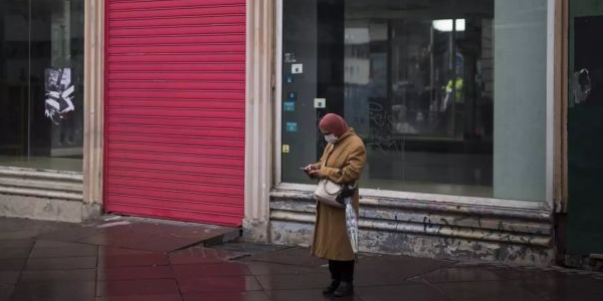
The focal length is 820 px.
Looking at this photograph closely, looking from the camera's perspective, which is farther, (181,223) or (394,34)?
(394,34)

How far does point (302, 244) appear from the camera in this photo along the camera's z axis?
968 cm

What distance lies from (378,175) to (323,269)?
184cm

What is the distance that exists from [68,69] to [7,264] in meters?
4.09

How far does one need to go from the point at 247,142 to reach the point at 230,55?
1131 mm

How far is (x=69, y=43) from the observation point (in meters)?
11.9

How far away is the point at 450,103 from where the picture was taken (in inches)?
551

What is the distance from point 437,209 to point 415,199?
38 centimetres

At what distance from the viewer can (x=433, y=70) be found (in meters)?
15.2

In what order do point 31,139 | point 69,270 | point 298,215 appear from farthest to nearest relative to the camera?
point 31,139
point 298,215
point 69,270

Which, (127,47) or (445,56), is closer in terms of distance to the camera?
(127,47)

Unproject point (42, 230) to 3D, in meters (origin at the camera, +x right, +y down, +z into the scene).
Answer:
(-3.42, 1.06, 10.81)

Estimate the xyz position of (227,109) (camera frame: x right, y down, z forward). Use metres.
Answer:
(-0.93, -0.51, 10.26)

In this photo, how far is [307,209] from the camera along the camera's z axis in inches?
382

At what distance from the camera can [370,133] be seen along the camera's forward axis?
10.2 metres

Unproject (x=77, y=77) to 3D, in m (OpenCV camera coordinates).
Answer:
(-3.21, -1.05, 11.75)

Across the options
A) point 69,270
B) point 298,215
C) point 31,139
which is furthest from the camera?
point 31,139

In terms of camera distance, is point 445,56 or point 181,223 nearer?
point 181,223

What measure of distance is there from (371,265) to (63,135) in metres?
5.59

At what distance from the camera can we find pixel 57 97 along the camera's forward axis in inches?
474

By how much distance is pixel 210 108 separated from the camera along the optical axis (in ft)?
34.1

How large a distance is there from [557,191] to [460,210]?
1012 mm

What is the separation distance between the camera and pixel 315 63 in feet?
33.4
